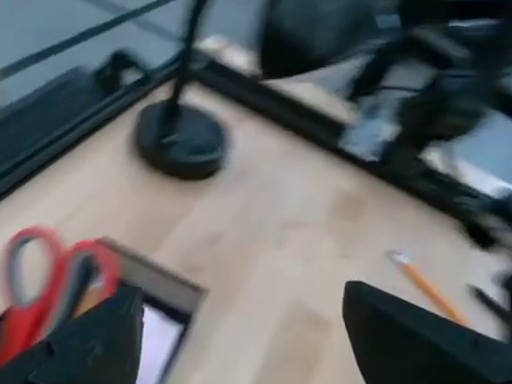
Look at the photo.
If a crop mistakenly cut the red-handled steel scissors at (x=39, y=312) out of the photo, which half was removed, left or right?
Answer:
left
If the arm jogs its gripper a bit to the right in the camera image, does that move it away from or toward the red-handled steel scissors at (x=39, y=312)?
Answer:
away from
